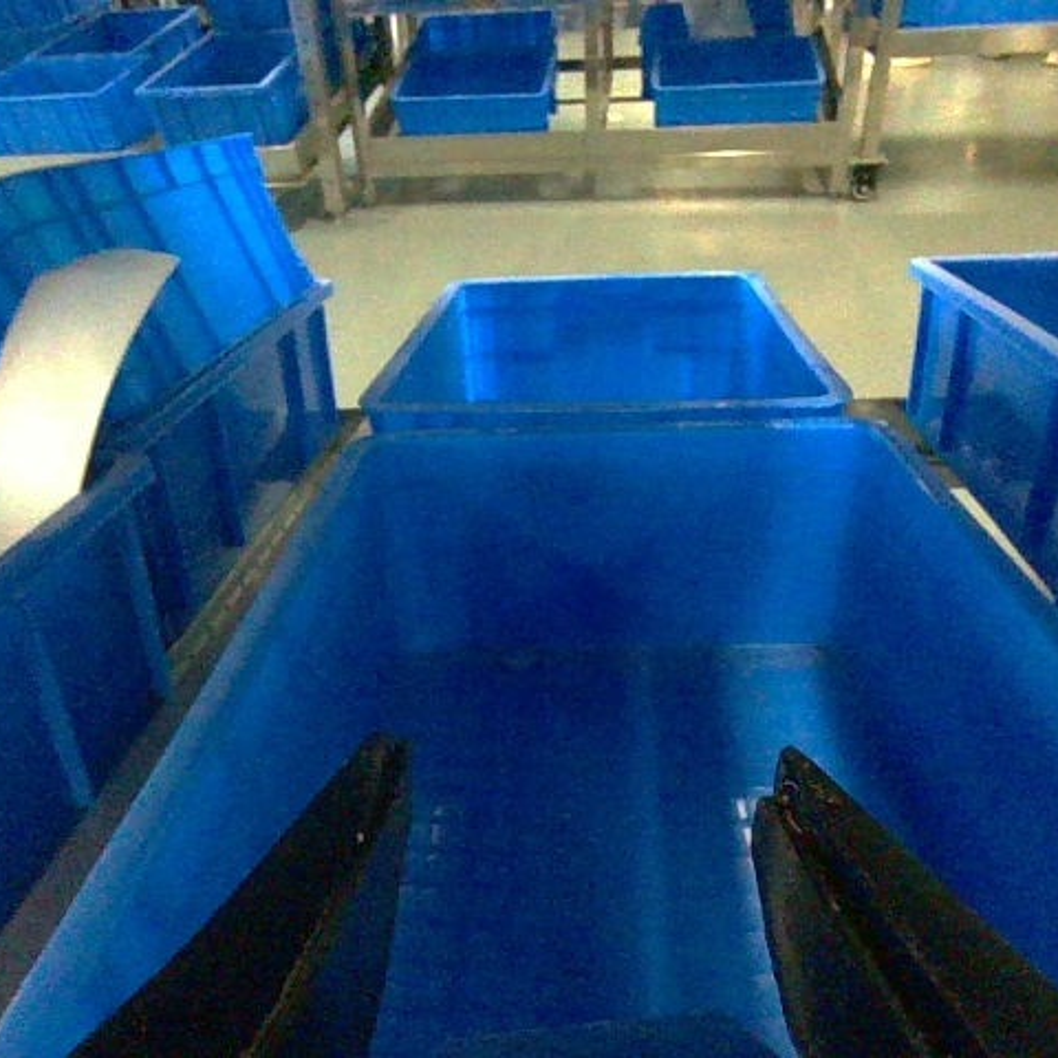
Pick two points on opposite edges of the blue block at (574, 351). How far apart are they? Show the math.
Physical span ≈ 31.6 cm
Edges: (394, 358), (812, 344)
Span in pixels = √((812 − 394)² + (358 − 344)²) = 418 px
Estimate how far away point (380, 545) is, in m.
0.537
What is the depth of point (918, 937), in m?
0.071
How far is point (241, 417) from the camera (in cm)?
73.7
